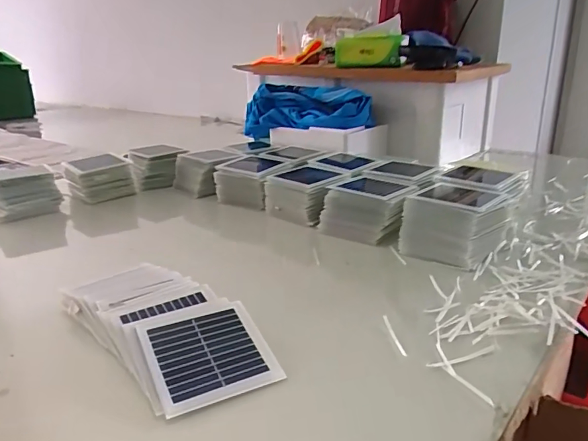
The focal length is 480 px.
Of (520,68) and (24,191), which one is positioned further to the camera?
(520,68)

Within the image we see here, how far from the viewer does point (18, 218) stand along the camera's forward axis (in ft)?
2.547

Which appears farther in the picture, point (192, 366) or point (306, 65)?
point (306, 65)

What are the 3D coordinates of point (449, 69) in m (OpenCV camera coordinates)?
(0.286, -0.276, 0.873)

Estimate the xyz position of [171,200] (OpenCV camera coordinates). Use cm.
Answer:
(-24.3, -3.9, 94.5)

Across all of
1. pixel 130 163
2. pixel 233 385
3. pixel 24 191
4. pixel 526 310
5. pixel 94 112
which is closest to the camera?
pixel 233 385

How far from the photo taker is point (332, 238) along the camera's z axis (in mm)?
675

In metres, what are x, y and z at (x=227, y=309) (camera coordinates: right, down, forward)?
(-0.060, 0.081, 0.432)

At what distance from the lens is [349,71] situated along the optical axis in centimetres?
101.3

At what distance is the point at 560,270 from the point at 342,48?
0.620 m

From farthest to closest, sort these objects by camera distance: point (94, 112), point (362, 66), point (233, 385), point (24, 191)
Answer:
1. point (94, 112)
2. point (362, 66)
3. point (24, 191)
4. point (233, 385)

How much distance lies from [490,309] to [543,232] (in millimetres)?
267

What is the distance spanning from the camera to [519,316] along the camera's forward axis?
45.5 cm

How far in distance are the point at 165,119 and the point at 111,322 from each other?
190.2 centimetres

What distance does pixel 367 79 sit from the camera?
1.003m

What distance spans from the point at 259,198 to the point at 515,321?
0.444 metres

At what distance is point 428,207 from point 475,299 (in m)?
0.134

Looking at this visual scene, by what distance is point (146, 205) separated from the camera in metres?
0.939

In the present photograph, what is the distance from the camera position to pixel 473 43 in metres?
1.275

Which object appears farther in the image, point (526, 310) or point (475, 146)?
point (475, 146)

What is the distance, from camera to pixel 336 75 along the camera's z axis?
1027mm

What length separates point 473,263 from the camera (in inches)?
21.94

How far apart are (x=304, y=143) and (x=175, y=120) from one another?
1.322 m
